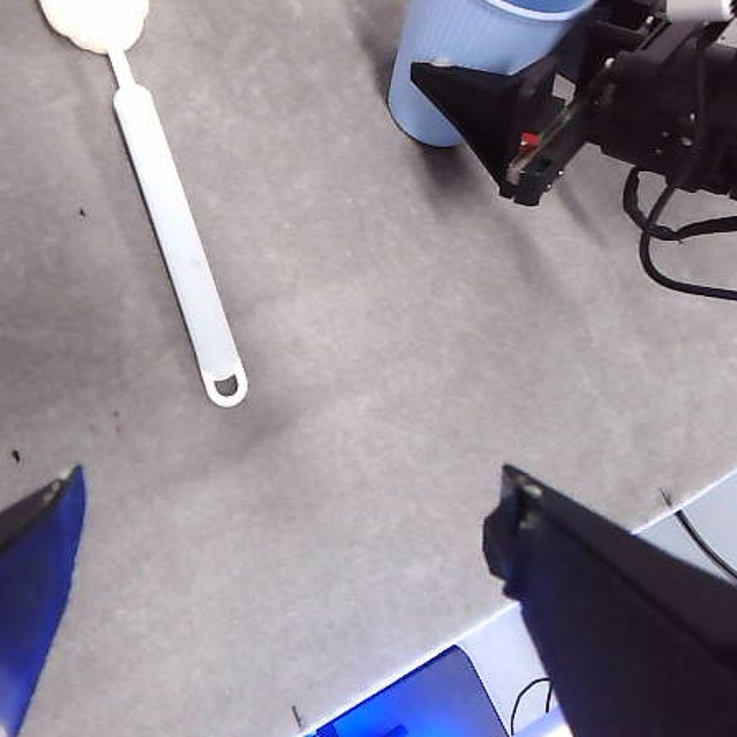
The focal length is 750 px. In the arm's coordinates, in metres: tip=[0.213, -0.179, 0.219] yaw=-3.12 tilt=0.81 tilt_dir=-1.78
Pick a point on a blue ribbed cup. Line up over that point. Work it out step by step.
Blue ribbed cup: pixel (493, 7)
Spot straight below the gripper: (173, 621)
Gap right in the image ≈ 0.112 m
Gap up in the image ≈ 0.244 m
Image right, in the arm's axes = (cos(yaw), sin(yaw)) = (cos(-3.12), sin(-3.12)) = (-1.000, -0.022)
Image up, in the arm's axes = (-sin(yaw), cos(yaw)) = (0.022, -1.000)
Move = gap right · image right + gap up · image up = 0.112 · (-1.000, -0.022) + 0.244 · (0.022, -1.000) = (-0.107, -0.246) m
Goal = tip + move = (0.213, -0.179) + (-0.107, -0.246) = (0.106, -0.425) m
Distance to move = √((-0.107)² + (-0.246)²) = 0.268 m
Lined up already (within 0.02 m)? 0.268 ≥ 0.02, so no
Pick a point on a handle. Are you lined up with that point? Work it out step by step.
Handle: pixel (221, 370)
Spot straight below the gripper: (173, 621)
Gap right in the image ≈ 0.014 m
Gap up in the image ≈ 0.110 m
Image right, in the arm's axes = (cos(yaw), sin(yaw)) = (cos(-3.12), sin(-3.12)) = (-1.000, -0.022)
Image up, in the arm's axes = (-sin(yaw), cos(yaw)) = (0.022, -1.000)
Move = gap right · image right + gap up · image up = 0.014 · (-1.000, -0.022) + 0.110 · (0.022, -1.000) = (-0.012, -0.110) m
Goal = tip + move = (0.213, -0.179) + (-0.012, -0.110) = (0.201, -0.289) m
Distance to move = √((-0.012)² + (-0.110)²) = 0.111 m
Lined up (within 0.02 m)? 0.111 ≥ 0.02, so no
